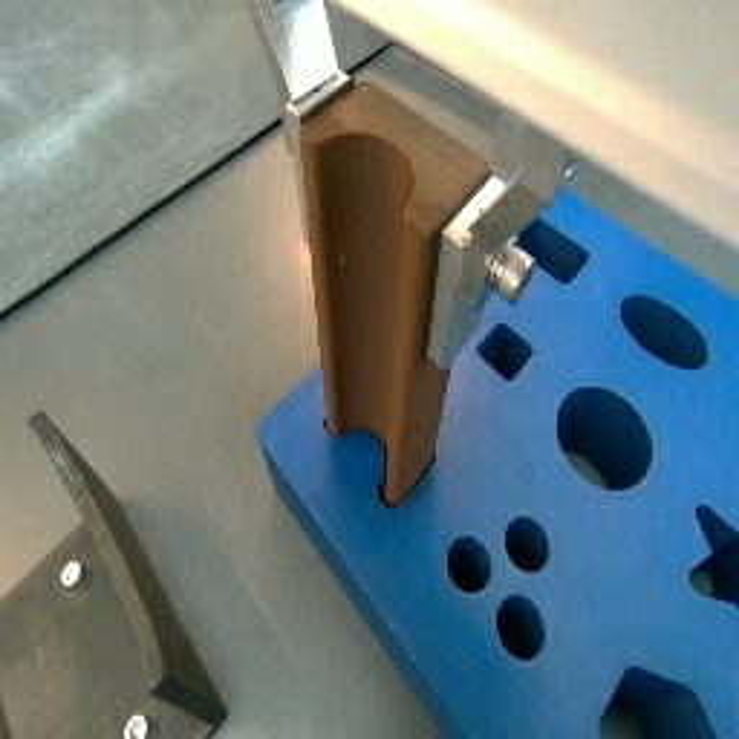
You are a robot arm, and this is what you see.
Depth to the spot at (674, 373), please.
22.0 centimetres

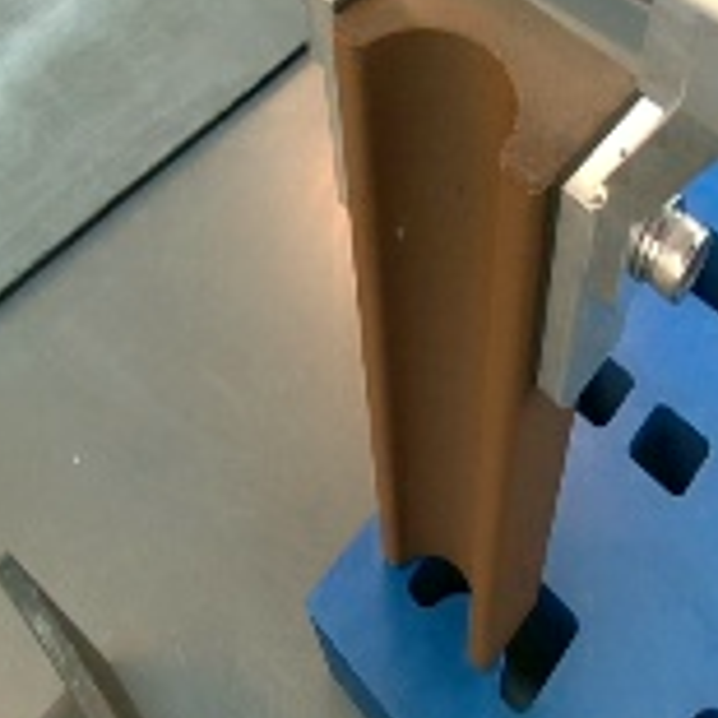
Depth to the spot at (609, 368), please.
27.0 centimetres

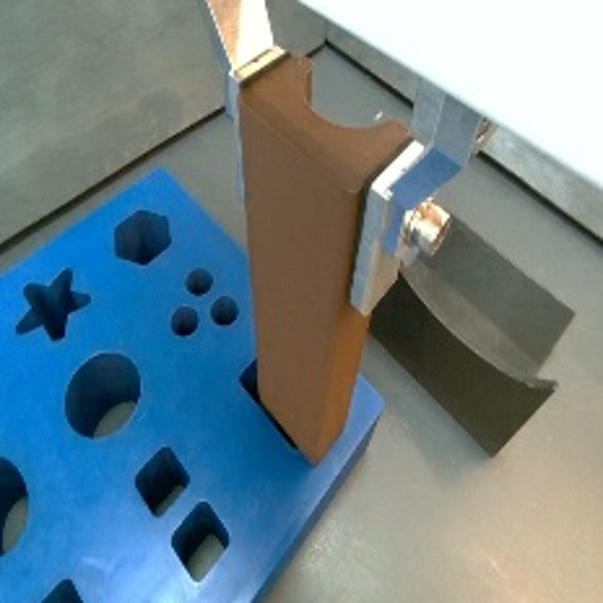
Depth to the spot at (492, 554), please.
25.9 centimetres

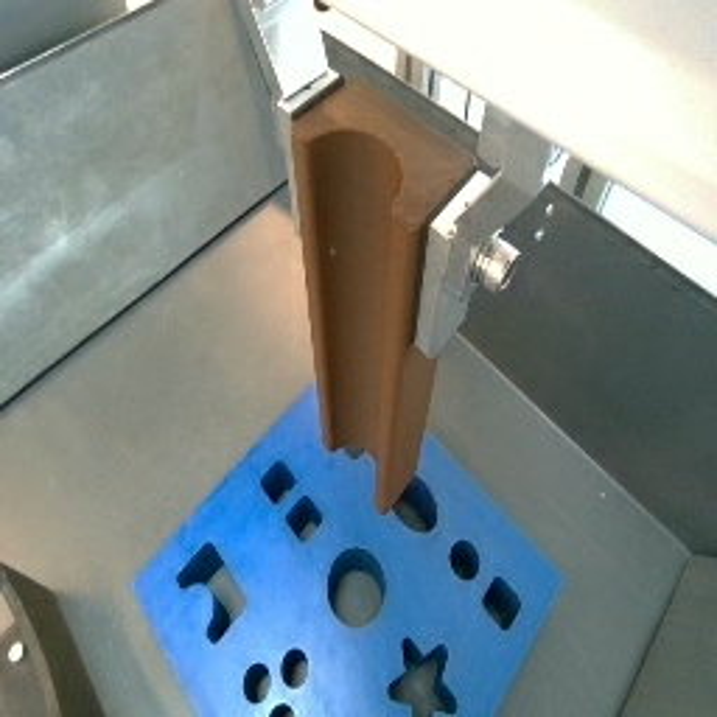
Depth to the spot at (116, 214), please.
48.5 centimetres

